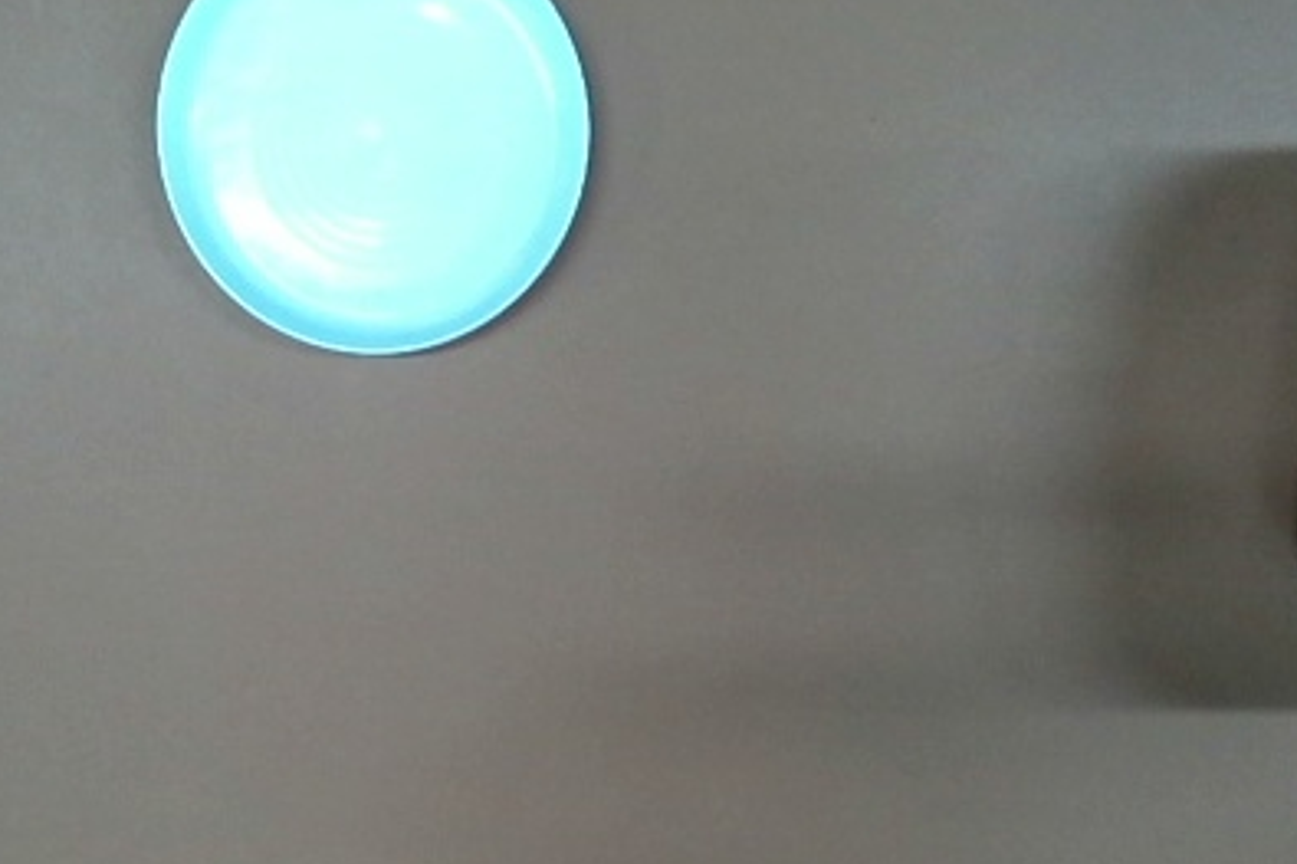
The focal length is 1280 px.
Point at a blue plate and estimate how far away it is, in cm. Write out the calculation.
Position in the image: (375, 100)
Edge pixels: (159, 128), (589, 128)
Size in pixels = 589 − 159 = 430 px
True size ≈ 18.6 cm
Depth = focal length × true size / size in pixels = 1280 × 18.6 / 430 = 55.4 cm
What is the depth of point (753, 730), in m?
0.61
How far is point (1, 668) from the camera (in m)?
0.61
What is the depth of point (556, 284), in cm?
57.4
